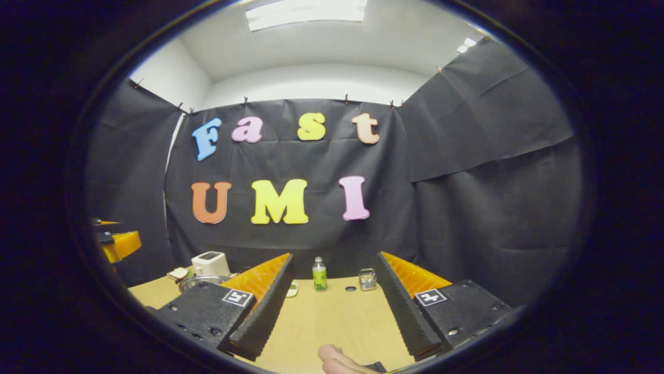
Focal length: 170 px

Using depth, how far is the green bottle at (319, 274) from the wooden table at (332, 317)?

About 25 centimeters.

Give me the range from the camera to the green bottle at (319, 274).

About 67 centimeters.

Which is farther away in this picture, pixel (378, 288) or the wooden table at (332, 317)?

Pixel (378, 288).

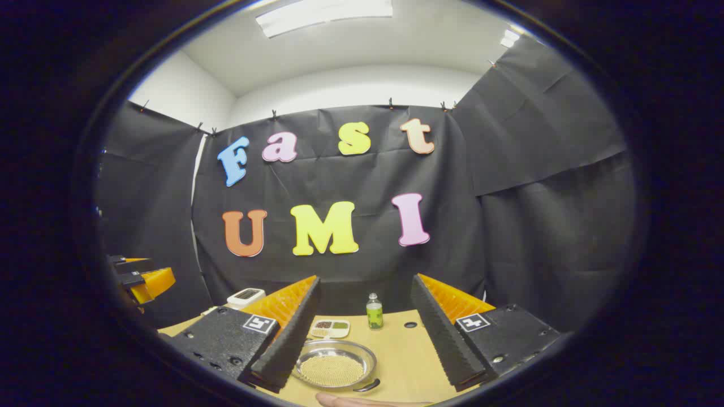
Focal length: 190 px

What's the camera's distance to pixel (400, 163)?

About 102 centimeters.

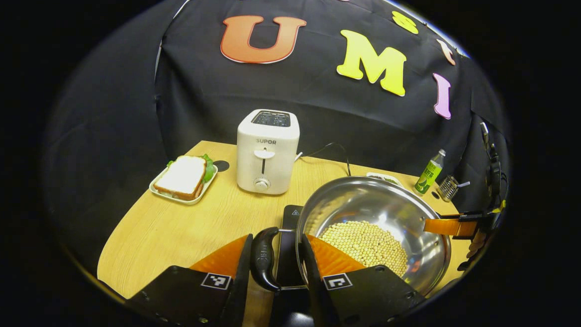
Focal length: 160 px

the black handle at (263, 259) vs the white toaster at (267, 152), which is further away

The white toaster.

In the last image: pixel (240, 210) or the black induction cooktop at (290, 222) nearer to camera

The black induction cooktop at (290, 222).

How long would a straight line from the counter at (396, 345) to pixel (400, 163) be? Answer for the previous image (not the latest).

About 102 centimeters.

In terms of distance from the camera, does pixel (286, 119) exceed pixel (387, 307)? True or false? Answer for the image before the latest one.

True.

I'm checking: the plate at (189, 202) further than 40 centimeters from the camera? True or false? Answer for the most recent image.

False.

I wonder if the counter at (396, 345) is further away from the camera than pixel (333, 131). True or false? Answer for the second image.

False.

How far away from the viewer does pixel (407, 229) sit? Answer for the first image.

About 101 centimeters.

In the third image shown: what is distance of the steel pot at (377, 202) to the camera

About 24 centimeters.

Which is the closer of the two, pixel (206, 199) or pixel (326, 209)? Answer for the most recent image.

Pixel (326, 209).

